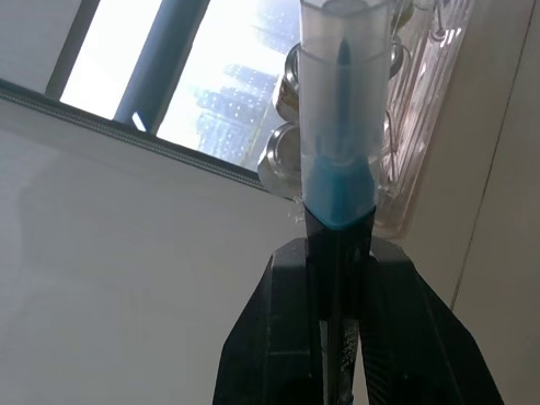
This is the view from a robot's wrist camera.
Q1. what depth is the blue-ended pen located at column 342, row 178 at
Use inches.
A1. 2.8 inches.

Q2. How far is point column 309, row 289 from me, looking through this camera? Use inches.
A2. 2.9 inches.

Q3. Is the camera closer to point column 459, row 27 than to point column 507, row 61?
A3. Nope.

